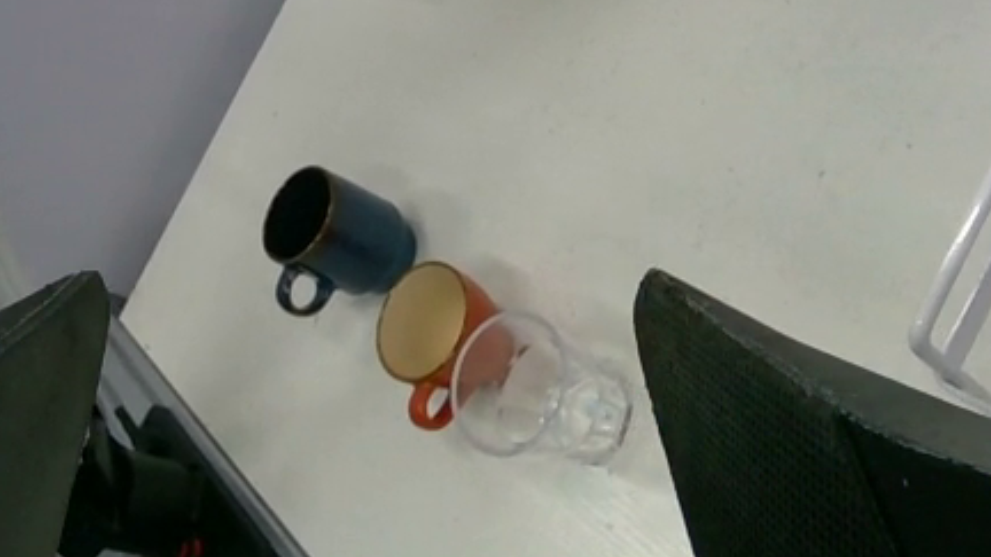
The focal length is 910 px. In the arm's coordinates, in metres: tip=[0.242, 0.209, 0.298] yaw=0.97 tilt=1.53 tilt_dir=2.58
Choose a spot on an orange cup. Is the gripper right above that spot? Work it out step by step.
Orange cup: at (427, 331)
Spot straight below the gripper: (954, 547)
Error right in the picture ≈ -0.190 m
Error up in the picture ≈ 0.128 m
Picture right, in the arm's axes = (cos(yaw), sin(yaw)) = (cos(0.97), sin(0.97)) = (0.565, 0.825)
Picture up, in the arm's axes = (-sin(yaw), cos(yaw)) = (-0.825, 0.565)
Move = error right · picture right + error up · picture up = -0.190 · (0.565, 0.825) + 0.128 · (-0.825, 0.565) = (-0.213, -0.084) m
Target = tip + move = (0.242, 0.209) + (-0.213, -0.084) = (0.029, 0.125) m
Length of the move = √((-0.213)² + (-0.084)²) = 0.229 m
Lined up (within 0.02 m)? 0.229 ≥ 0.02, so no
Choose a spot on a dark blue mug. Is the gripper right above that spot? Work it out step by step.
Dark blue mug: at (340, 234)
Spot straight below the gripper: (954, 547)
Error right in the picture ≈ -0.239 m
Error up in the picture ≈ 0.201 m
Picture right, in the arm's axes = (cos(yaw), sin(yaw)) = (cos(0.97), sin(0.97)) = (0.565, 0.825)
Picture up, in the arm's axes = (-sin(yaw), cos(yaw)) = (-0.825, 0.565)
Move = error right · picture right + error up · picture up = -0.239 · (0.565, 0.825) + 0.201 · (-0.825, 0.565) = (-0.301, -0.084) m
Target = tip + move = (0.242, 0.209) + (-0.301, -0.084) = (-0.059, 0.125) m
Length of the move = √((-0.301)² + (-0.084)²) = 0.313 m
Lined up (within 0.02 m)? 0.313 ≥ 0.02, so no
